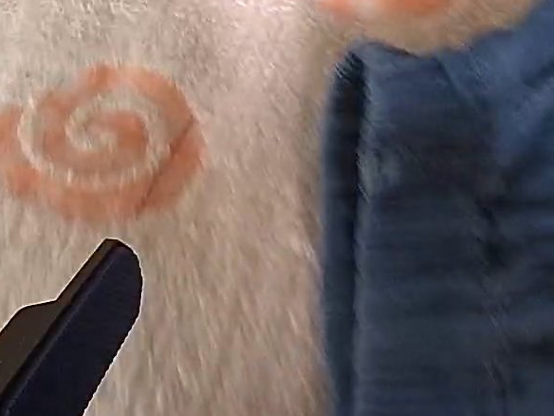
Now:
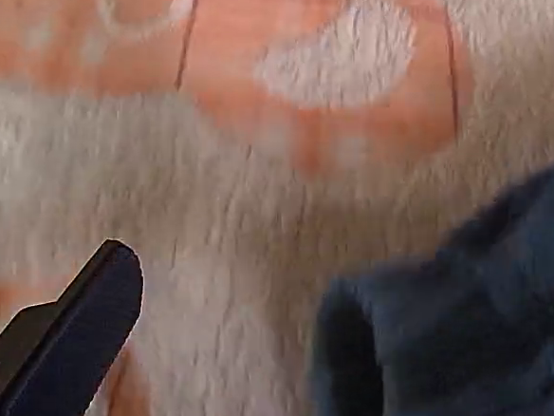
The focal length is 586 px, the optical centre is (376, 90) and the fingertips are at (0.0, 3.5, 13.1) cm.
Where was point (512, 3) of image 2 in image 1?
out of view
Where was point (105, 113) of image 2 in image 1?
out of view
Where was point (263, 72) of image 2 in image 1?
out of view
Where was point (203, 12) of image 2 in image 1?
out of view
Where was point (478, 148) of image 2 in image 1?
[456, 17]
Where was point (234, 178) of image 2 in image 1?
[286, 11]
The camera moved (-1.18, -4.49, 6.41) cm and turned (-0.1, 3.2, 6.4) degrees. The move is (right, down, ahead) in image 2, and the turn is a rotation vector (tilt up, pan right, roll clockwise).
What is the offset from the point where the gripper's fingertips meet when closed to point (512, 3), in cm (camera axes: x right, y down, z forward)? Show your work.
Match in image 1: out of view, so can't triangulate
Estimated depth ≈ 18.5 cm
Right of the camera = (x − centre x) × depth / focal length = (512 − 376) × 18.5 / 586 = 4.3 cm
Down from the camera = (y − centre y) × depth / focal length = (3 − 90) × 18.5 / 586 = -2.7 cm
From the fingertips = (right, down, depth) − fingertips = (4.3, -2.7, 18.5) − (0.0, 3.5, 13.1) = (4.3, -6.2, 5.4) cm
If I closed now, would that point be between the fingertips? no
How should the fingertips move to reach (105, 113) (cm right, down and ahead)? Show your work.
Match in image 1: out of view, so can't triangulate
Estimated depth ≈ 14.1 cm
Right of the camera ≈ -7.0 cm
Down from the camera ≈ 0.6 cm
From the fingertips = (right, down, depth) − fingertips = (-7.0, 0.6, 14.1) − (0.0, 3.5, 13.1) = (-7.0, -2.9, 1.0) cm
If I closed now, would that point be between the fingertips? no
